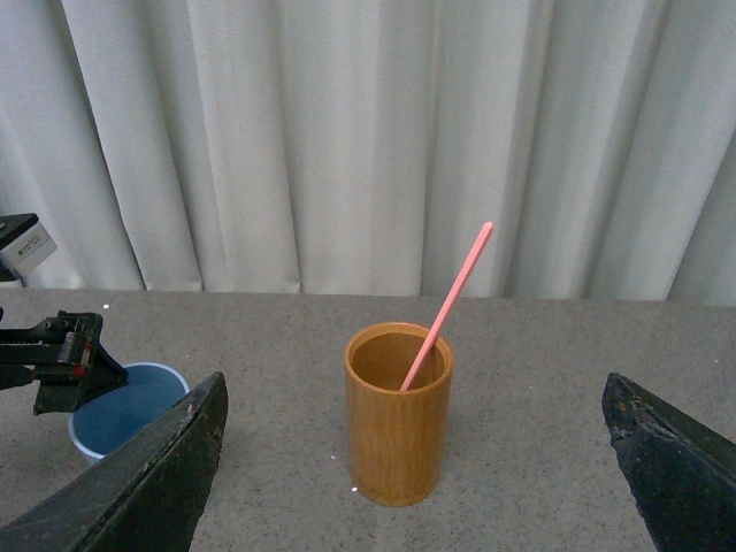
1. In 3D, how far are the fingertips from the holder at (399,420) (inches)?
The gap is 9.1 inches.
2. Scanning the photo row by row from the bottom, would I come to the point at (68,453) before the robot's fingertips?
Yes.
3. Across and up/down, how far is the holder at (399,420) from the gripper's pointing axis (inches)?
It's 0.5 inches to the right and 6.9 inches down in the gripper's frame.
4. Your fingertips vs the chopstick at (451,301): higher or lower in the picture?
In the picture, the fingertips appear lower than the chopstick at (451,301).
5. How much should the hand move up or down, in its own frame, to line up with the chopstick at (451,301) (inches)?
Move the gripper 4.7 inches down.
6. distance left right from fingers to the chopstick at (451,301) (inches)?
Close to 2.1 inches to the right.
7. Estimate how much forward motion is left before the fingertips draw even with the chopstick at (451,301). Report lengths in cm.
The chopstick at (451,301) is 21.8 centimetres ahead.
